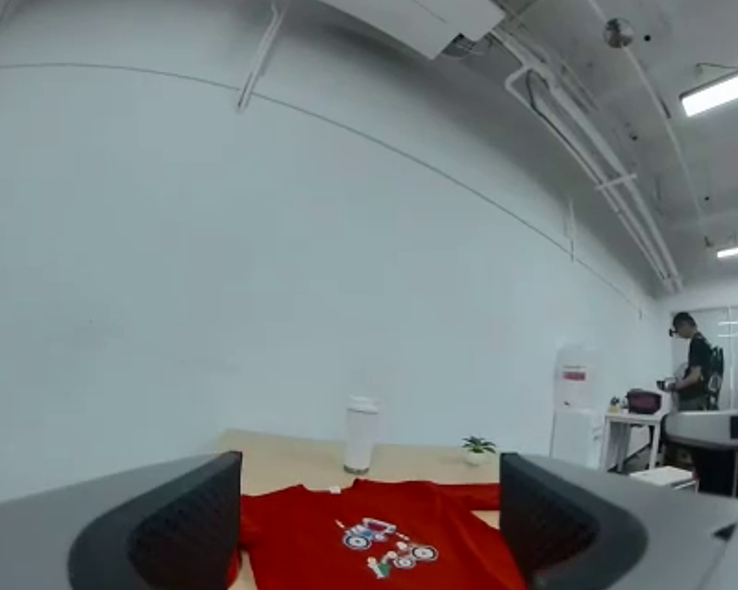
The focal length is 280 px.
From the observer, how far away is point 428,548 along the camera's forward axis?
0.32m

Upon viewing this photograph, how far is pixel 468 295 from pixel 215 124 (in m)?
1.44

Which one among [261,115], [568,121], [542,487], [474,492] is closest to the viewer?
[542,487]

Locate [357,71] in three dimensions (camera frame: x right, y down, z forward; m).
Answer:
(-0.067, -1.280, 1.387)

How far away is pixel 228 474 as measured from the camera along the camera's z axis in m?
0.09

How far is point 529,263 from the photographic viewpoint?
5.885 feet

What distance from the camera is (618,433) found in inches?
92.37

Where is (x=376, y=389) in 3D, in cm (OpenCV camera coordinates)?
(3.0, 39.3, 111.8)

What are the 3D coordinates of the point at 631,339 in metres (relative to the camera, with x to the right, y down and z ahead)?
(3.430, 0.502, 2.799)

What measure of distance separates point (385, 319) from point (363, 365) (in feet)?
0.73

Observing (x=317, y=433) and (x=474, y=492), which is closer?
(x=474, y=492)

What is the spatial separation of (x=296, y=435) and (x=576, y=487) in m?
1.04

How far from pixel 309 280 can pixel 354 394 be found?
48.8 cm

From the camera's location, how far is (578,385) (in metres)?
1.62

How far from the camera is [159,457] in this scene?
71.4 cm

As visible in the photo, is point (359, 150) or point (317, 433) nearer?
point (317, 433)

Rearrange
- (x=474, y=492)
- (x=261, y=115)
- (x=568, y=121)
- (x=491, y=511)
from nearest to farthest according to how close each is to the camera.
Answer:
(x=491, y=511)
(x=474, y=492)
(x=261, y=115)
(x=568, y=121)

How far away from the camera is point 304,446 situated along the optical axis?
78.3 centimetres

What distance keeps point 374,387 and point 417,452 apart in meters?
0.34

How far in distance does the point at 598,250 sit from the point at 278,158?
3.20 m

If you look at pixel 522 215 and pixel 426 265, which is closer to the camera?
pixel 426 265

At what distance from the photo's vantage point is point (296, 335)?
1010 mm

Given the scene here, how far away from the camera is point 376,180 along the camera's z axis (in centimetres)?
130.1
